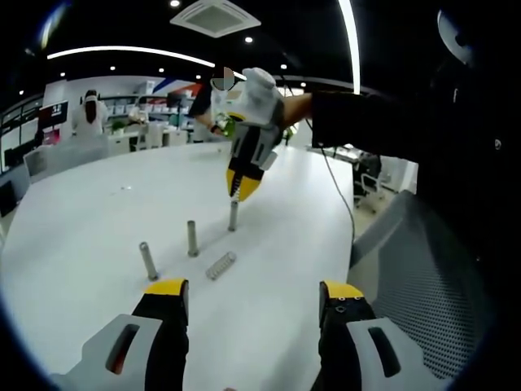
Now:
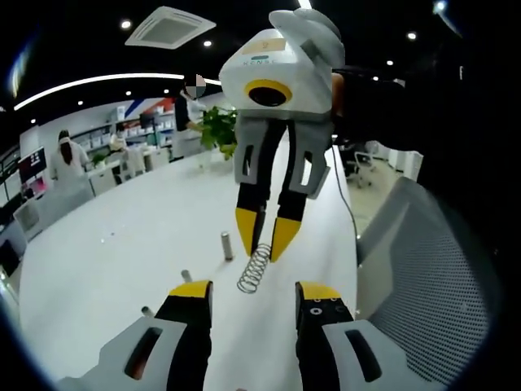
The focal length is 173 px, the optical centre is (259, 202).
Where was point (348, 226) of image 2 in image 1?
[346, 225]
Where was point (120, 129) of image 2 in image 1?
[144, 103]
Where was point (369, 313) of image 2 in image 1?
hidden
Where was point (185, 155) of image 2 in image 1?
[204, 140]
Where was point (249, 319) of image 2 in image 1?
[239, 284]
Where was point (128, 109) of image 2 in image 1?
[157, 85]
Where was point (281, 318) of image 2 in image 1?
[270, 290]
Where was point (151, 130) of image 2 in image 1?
[175, 111]
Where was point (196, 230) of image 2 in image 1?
[205, 202]
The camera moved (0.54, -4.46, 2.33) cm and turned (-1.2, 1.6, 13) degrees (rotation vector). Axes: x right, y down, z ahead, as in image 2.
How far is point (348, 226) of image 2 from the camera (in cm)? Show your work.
In image 1: (346, 225)
Lens distortion: too large to triangulate
Depth by eye ~ 35.8 cm
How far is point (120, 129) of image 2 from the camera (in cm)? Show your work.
In image 1: (144, 103)
Lens distortion: too large to triangulate
Depth by eye ~ 314.1 cm
